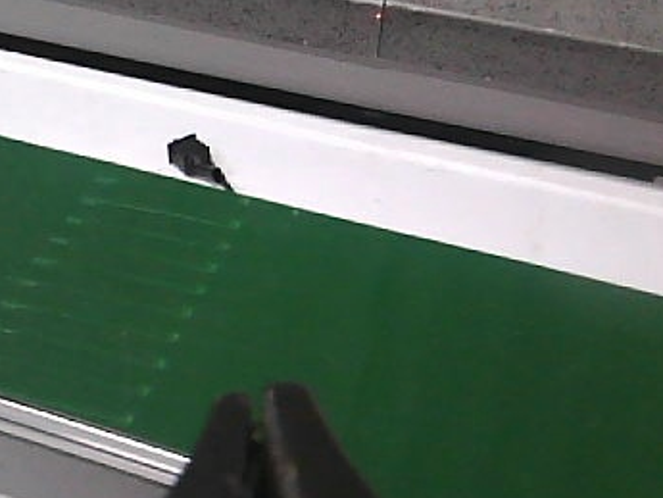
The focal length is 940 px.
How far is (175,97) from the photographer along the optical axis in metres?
0.634

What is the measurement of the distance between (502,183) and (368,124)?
0.099 m

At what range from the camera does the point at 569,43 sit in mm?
541

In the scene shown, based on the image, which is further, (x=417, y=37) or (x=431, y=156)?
(x=431, y=156)

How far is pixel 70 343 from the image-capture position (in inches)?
15.01

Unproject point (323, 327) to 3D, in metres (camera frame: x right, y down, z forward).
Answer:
(-0.003, 0.033, 0.399)

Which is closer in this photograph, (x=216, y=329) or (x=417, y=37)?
(x=216, y=329)

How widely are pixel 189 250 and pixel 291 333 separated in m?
0.066

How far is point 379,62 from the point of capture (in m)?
0.588

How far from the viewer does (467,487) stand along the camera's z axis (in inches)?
13.73

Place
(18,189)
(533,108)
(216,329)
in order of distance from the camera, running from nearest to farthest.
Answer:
(216,329)
(18,189)
(533,108)

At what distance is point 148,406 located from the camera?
362mm

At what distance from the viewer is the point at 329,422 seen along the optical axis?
364 millimetres

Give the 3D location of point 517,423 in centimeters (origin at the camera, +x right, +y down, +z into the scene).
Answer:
(7.0, 6.6, 37.2)

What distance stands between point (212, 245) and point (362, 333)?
0.083m

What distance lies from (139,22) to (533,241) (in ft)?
0.965

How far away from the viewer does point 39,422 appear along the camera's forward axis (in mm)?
359

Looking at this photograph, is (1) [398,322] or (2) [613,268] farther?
(2) [613,268]

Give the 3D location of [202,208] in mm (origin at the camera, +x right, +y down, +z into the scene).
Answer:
(-61, -19, 448)

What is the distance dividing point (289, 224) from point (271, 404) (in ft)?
1.107

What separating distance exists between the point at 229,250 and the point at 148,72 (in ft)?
0.877

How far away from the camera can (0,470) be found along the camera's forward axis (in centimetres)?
39.1

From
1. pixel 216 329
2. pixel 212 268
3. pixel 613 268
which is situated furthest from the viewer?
pixel 613 268
